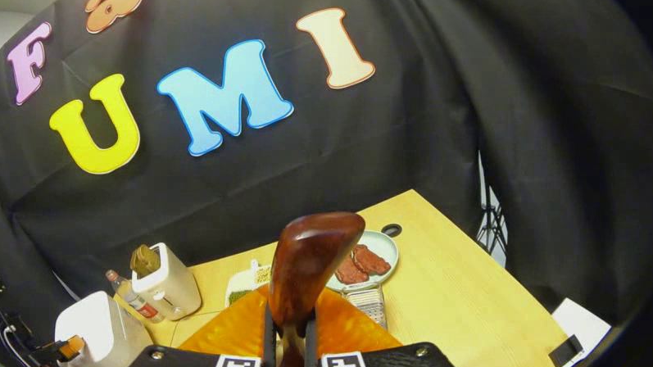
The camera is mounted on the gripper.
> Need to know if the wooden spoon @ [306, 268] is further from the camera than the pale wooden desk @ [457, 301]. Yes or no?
no
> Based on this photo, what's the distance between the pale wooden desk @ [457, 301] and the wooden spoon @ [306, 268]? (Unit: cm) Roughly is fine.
48
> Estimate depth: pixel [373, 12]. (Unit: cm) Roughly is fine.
72
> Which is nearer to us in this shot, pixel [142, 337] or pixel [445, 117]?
pixel [142, 337]
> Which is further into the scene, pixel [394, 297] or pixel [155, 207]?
pixel [155, 207]
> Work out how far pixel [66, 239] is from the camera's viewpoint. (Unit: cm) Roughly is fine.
59
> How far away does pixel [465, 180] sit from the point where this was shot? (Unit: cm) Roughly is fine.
86
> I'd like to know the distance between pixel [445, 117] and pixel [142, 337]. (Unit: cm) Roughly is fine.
115
